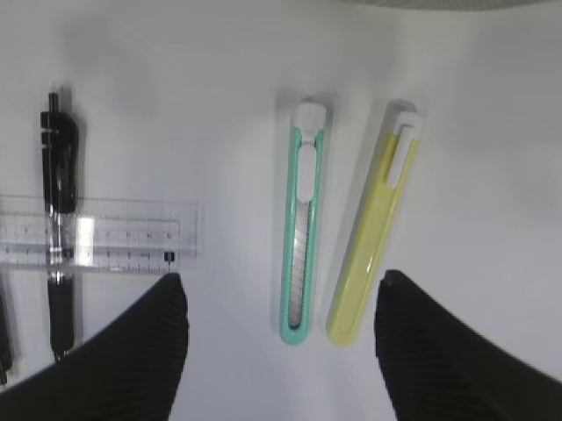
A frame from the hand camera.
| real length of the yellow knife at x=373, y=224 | 12.8 cm |
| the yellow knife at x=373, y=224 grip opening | 1.6 cm |
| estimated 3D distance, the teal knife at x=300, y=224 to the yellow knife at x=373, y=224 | 3.7 cm |
